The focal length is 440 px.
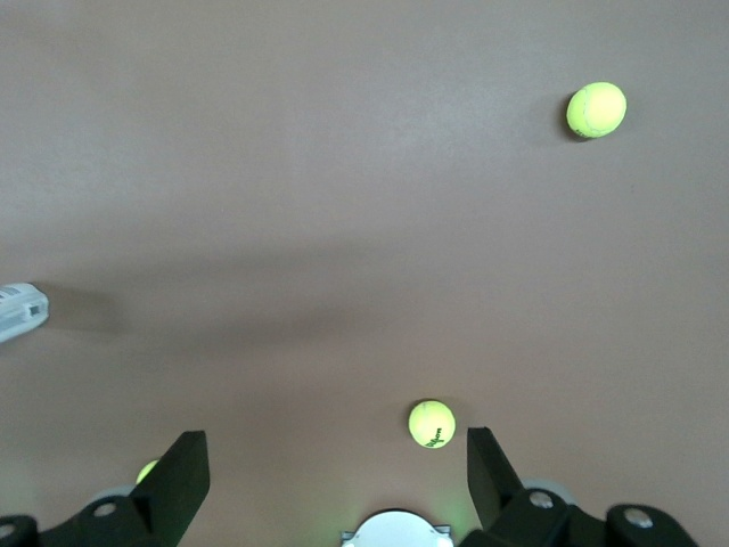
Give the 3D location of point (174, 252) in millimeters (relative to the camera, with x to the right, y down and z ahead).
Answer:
(-286, -34, 653)

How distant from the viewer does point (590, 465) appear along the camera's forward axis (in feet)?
2.325

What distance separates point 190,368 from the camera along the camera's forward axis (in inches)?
27.38

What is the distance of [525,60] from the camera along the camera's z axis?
0.575 meters

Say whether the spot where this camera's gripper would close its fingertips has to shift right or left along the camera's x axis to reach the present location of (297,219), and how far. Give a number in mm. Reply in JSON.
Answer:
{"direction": "left", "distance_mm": 89}

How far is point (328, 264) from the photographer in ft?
2.130

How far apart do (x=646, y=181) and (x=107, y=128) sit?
756mm

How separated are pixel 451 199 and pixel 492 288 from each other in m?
0.145

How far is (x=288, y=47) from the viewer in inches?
22.91

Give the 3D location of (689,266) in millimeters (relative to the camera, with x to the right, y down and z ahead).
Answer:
(464, -13, 628)

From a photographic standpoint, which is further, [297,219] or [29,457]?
[29,457]

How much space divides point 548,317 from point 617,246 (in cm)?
13.9

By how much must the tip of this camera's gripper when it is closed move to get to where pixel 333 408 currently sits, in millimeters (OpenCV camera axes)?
(-44, 153, 538)

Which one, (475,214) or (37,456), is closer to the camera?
(475,214)

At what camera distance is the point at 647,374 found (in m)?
0.669

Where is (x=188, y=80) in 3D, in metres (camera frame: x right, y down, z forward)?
(-0.244, -0.266, 0.597)

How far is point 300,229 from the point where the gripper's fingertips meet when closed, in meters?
0.499

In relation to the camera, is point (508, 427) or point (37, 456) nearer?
point (508, 427)

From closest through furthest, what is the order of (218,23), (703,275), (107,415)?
(218,23)
(703,275)
(107,415)

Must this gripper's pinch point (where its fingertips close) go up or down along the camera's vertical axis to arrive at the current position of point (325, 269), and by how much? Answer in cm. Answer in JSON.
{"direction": "up", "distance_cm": 6.8}

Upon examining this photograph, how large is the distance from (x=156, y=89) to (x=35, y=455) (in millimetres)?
640

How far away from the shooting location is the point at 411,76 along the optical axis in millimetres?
585

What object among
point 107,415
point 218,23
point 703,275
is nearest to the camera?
point 218,23

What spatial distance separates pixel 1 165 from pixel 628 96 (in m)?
0.881

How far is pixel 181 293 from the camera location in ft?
2.190

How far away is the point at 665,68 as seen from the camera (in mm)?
571

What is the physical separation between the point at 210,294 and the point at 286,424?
24.2cm
